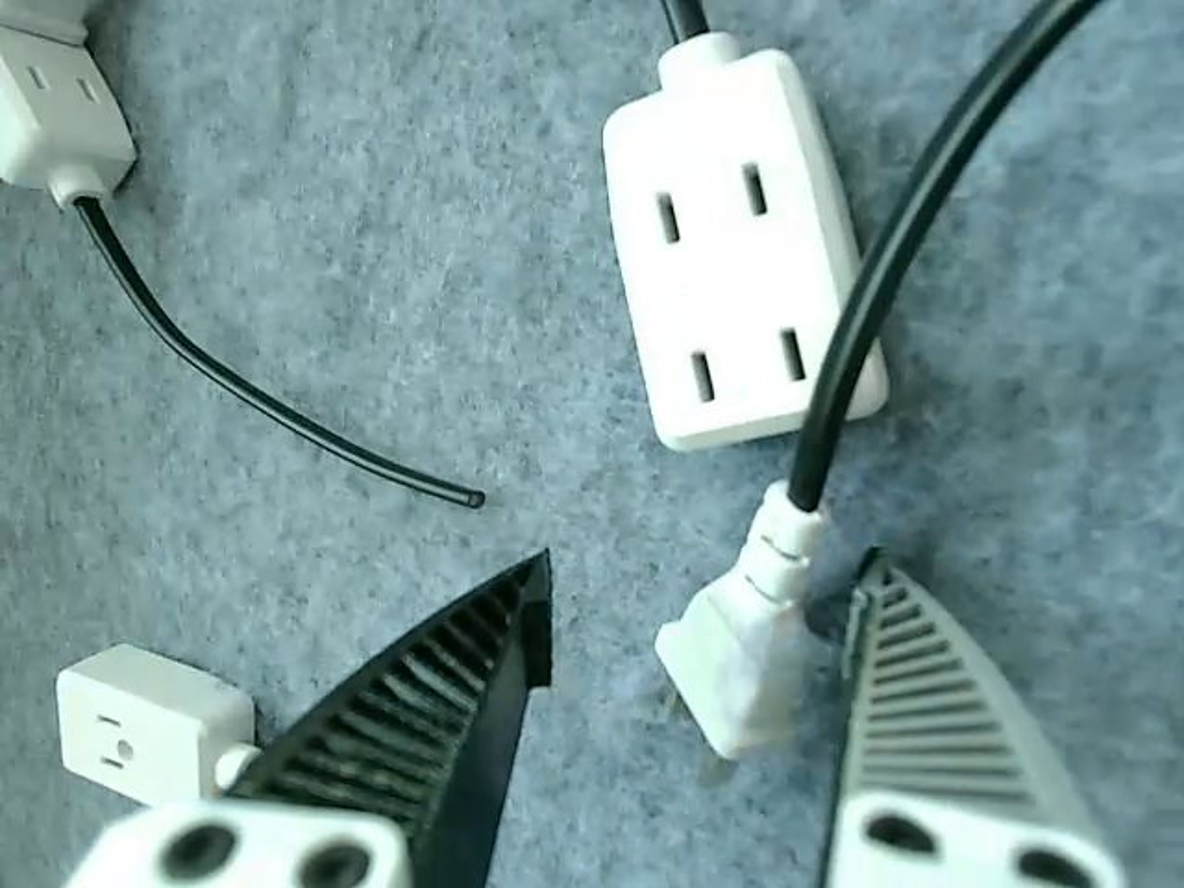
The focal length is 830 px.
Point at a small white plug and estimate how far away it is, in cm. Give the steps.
Pixel: (67, 147)
Edges: (67, 45), (67, 206)
Span in the image = 206 − 45 = 161 px
Real span ≈ 4.0 cm
Depth = focal length × real span ÷ span in the image = 830 × 4.0 ÷ 161 = 20.6 cm
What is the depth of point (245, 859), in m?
0.07
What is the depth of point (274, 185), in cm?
18.2
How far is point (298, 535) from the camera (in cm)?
19.5
